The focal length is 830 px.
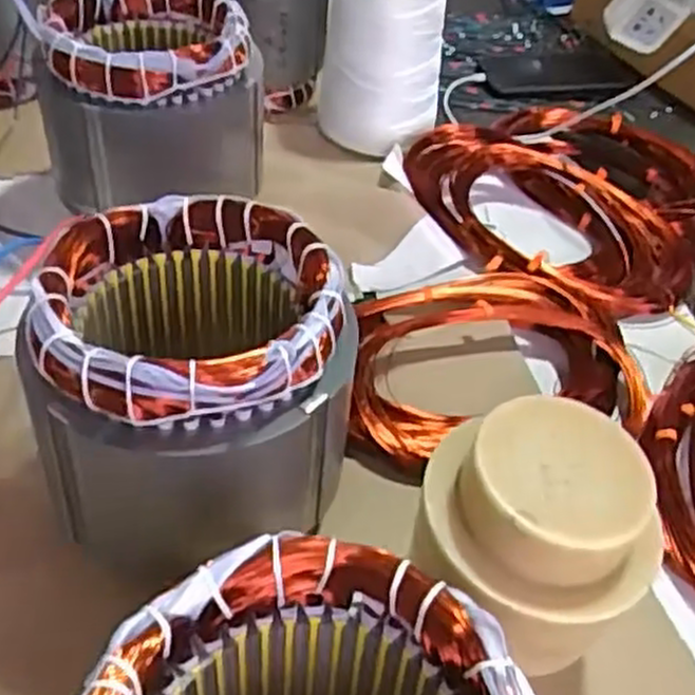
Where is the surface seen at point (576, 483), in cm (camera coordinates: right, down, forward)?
(10.2, 6.0, 36.5)

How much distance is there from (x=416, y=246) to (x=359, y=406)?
0.193m

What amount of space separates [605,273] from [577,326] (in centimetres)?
10.6

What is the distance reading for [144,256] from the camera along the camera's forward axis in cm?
44.2

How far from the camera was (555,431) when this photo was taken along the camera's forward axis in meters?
0.384

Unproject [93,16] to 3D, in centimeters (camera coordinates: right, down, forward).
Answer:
(-19.4, -25.4, 64.2)

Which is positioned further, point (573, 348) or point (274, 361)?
point (573, 348)

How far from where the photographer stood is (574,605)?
35.8 centimetres

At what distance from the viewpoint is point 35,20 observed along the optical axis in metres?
0.565

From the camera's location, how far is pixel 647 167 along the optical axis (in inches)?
32.36

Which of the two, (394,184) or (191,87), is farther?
(394,184)

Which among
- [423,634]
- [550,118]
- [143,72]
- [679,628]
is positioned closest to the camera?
[423,634]

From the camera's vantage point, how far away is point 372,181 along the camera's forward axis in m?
0.739

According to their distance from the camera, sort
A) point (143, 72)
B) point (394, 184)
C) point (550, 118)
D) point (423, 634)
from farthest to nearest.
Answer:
point (550, 118), point (394, 184), point (143, 72), point (423, 634)

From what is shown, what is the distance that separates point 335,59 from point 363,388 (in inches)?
14.35

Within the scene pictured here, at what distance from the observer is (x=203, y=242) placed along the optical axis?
0.447 metres

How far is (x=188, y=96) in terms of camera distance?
0.575 m

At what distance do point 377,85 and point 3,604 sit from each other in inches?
20.42

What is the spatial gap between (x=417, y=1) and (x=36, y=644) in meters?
0.568

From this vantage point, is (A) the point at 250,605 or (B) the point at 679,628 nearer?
(A) the point at 250,605

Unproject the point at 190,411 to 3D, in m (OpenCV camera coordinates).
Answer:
(-0.065, 0.026, 0.353)

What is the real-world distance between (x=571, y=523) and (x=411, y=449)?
201mm

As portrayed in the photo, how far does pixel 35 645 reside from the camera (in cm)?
45.2
